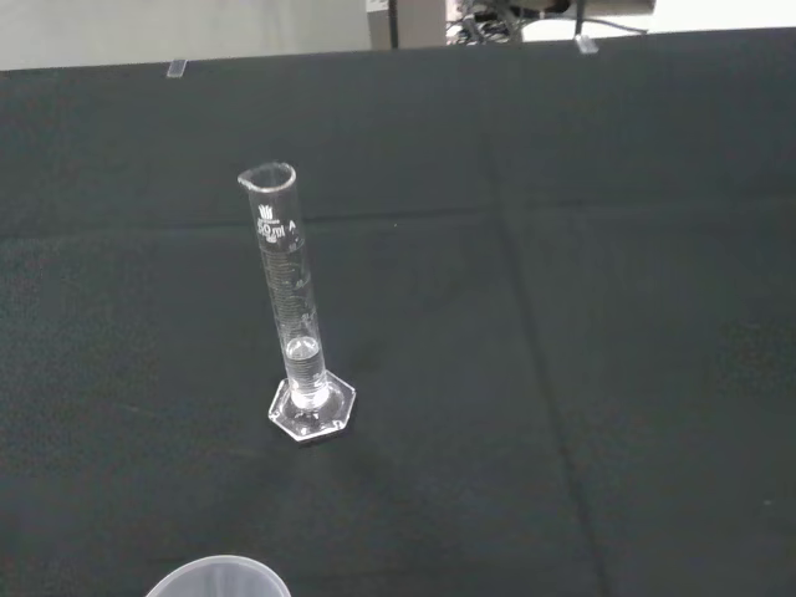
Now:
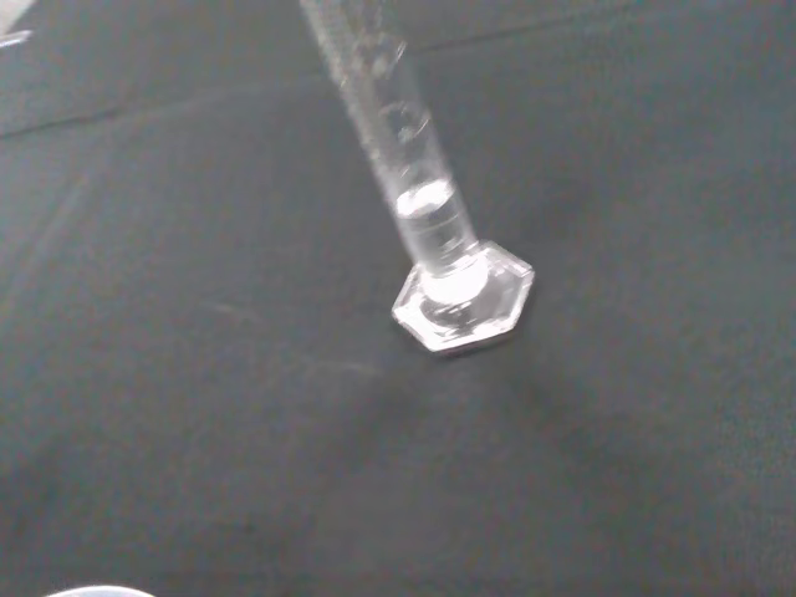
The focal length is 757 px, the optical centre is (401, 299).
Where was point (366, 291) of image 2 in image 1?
[244, 400]
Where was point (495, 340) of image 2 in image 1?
[335, 434]
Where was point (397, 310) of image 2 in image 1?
[271, 413]
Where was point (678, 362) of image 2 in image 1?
[440, 448]
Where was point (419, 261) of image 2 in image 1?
[292, 385]
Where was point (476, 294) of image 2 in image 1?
[322, 404]
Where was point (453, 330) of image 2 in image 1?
[308, 427]
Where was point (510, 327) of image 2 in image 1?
[343, 426]
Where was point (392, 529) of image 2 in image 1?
[279, 552]
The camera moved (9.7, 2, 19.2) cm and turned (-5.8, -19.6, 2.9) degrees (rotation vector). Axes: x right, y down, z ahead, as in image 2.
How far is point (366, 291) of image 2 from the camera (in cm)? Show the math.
In image 1: (244, 400)
Lens distortion: small
With the camera's turn undone = (244, 400) rotated by (5.8, 19.6, -2.9) degrees = (509, 323)
Disparity in x = 509 − 366 = 143 px
Pixels from centre = 509 − 401 = 108 px
Depth = (focal length × move right − pixels from centre × move ahead) ÷ disparity = (757 × 9.7 − 108 × 19.2) ÷ 143 = (7342.9 − 2073.6) ÷ 143 = 5269.3 ÷ 143 = 36.8 cm
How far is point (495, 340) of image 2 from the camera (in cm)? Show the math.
In image 1: (335, 434)
Lens distortion: small
With the camera's turn undone = (335, 434) rotated by (5.8, 19.6, -2.9) degrees = (603, 355)
Disparity in x = 603 − 495 = 108 px
Pixels from centre = 603 − 401 = 202 px
Depth = (focal length × move right − pixels from centre × move ahead) ÷ disparity = (757 × 9.7 − 202 × 19.2) ÷ 108 = (7342.9 − 3878.4) ÷ 108 = 3464.5 ÷ 108 = 32.1 cm
